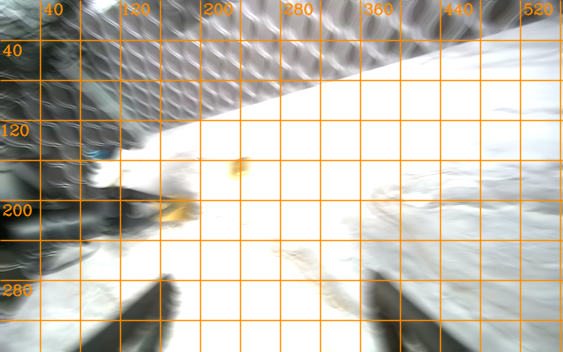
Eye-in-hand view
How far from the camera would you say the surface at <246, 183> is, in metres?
0.382

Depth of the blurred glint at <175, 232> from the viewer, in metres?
0.385

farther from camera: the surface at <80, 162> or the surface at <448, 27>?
surface at <80, 162>

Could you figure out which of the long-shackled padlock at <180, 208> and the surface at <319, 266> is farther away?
long-shackled padlock at <180, 208>

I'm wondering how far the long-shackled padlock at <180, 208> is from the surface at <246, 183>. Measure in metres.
0.131

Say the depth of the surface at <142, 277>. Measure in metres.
0.350

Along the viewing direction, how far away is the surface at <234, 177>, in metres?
0.398

